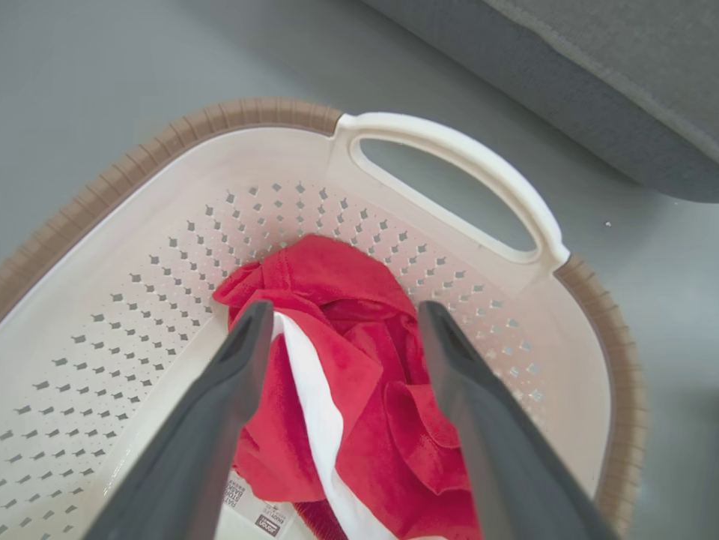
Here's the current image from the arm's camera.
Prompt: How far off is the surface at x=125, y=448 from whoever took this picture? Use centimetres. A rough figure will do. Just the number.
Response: 27

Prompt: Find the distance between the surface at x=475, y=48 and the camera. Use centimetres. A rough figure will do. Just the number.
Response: 31

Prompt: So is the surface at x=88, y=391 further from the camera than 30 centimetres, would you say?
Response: no

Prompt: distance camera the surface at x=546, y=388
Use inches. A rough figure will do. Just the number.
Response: 7

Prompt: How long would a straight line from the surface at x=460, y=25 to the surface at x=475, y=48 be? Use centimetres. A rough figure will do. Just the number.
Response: 2

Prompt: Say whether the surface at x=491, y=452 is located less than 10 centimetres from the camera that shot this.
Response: yes

